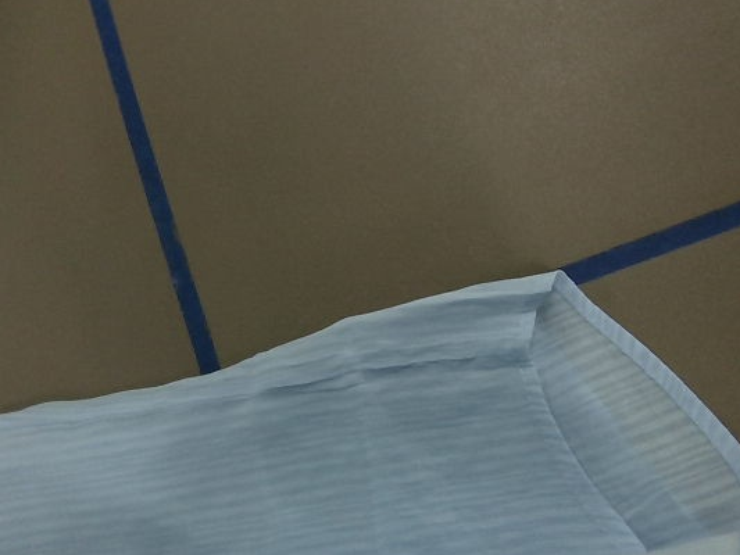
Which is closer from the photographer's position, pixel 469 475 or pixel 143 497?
pixel 469 475

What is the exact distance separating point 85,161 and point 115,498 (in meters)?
0.161

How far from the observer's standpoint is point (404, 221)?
11.21 inches

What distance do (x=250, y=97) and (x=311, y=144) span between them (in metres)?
0.040

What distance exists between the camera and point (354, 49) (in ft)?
0.998

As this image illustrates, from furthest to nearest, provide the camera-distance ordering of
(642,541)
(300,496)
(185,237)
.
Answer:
(185,237), (300,496), (642,541)

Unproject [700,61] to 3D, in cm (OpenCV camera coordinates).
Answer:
(14.1, -9.2, 27.2)

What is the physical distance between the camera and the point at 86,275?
309 mm

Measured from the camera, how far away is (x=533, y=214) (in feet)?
0.900

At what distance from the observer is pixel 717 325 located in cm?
25.2

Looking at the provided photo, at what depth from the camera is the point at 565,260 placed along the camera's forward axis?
0.882 ft

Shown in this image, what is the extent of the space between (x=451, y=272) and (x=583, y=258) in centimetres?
5.5

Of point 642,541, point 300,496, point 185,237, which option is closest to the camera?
point 642,541

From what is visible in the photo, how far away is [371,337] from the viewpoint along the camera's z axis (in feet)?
0.877

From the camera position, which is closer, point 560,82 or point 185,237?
point 560,82

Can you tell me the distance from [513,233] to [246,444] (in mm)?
147

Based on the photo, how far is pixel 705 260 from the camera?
257mm

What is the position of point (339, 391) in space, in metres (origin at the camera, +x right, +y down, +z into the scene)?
(-0.013, 0.048, 0.269)

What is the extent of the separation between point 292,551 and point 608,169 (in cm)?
20.9

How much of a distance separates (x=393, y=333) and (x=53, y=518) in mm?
174

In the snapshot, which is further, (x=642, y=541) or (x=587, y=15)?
(x=587, y=15)

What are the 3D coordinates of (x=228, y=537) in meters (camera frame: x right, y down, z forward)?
(-0.060, 0.111, 0.273)

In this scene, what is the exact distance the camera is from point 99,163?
31.9cm
